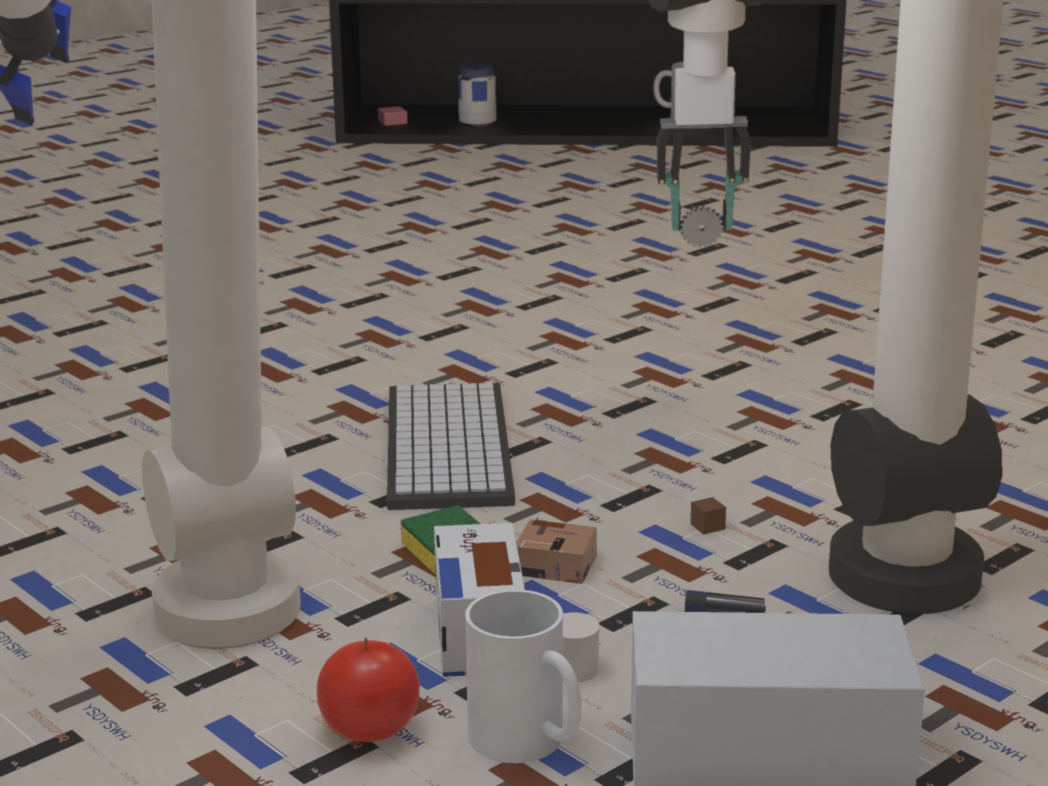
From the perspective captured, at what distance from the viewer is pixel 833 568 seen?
1.607 metres

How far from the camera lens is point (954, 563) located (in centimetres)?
157.8

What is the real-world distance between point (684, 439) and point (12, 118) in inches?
74.53

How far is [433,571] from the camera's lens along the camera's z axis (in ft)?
5.367

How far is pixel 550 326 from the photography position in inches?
88.62

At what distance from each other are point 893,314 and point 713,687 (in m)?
0.400

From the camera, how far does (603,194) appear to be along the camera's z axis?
281.0 centimetres

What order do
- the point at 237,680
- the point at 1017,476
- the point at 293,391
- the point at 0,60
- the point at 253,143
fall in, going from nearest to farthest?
the point at 253,143, the point at 237,680, the point at 1017,476, the point at 293,391, the point at 0,60

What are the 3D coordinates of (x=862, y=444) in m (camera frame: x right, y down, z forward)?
(0.301, 0.045, 1.546)

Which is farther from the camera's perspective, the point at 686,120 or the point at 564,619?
the point at 686,120

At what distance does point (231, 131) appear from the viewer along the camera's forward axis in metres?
1.321

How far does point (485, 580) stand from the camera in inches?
57.94

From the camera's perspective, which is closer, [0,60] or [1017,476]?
[1017,476]

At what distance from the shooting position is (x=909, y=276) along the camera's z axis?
4.850ft

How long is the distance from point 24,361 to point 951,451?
3.853ft

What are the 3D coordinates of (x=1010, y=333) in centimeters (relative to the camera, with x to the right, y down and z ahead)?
(62.1, -7.6, 221.8)

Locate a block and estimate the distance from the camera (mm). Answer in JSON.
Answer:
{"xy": [708, 515], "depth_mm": 1703}

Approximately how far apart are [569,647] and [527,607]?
86 mm

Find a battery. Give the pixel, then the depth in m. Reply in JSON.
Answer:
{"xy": [722, 603], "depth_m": 1.550}
